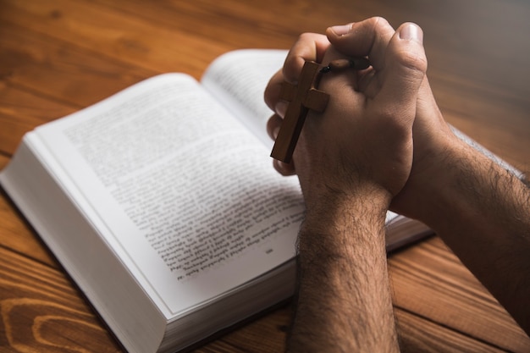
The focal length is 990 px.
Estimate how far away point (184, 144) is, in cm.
57.7
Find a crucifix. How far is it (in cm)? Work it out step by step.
Location: (306, 102)
Endpoints: (271, 156), (338, 59)
Size in the image = √((338 − 271)² + (156 − 59)²) = 118 px
Real size ≈ 6.0 cm
Distance = focal length × real size ÷ size in the image = 990 × 6.0 ÷ 118 = 50.3 cm
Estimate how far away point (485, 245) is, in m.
0.506
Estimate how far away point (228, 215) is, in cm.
53.8
